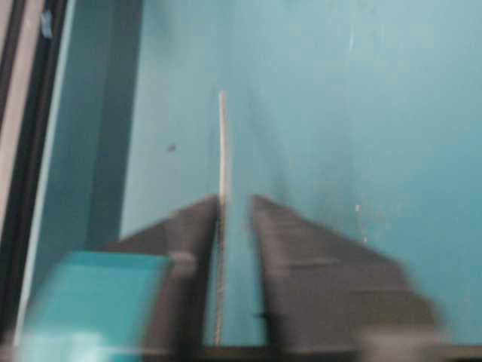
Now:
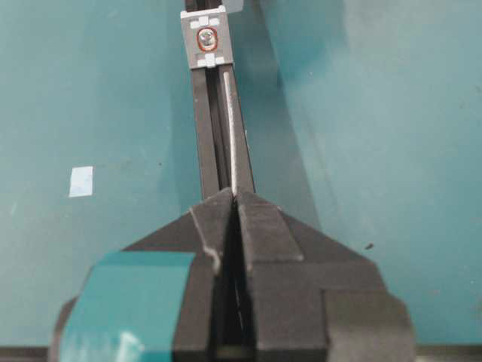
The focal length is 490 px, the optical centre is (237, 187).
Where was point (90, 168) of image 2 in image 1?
out of view
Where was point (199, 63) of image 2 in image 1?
out of view
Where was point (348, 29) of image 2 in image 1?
out of view
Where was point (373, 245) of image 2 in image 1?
[175, 146]
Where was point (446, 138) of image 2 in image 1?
[294, 41]
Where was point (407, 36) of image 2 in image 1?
out of view
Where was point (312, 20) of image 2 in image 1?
out of view
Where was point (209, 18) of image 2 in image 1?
out of view
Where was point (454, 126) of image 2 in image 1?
[308, 28]
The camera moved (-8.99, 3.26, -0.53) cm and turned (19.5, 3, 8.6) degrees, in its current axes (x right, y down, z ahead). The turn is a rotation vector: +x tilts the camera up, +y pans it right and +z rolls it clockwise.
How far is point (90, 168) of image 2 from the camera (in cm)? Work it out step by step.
Same point in image 1: out of view, so can't triangulate
Estimated depth ≈ 23.0 cm
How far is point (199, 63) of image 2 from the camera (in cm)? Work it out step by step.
Same point in image 1: out of view, so can't triangulate
Estimated depth ≈ 21.2 cm
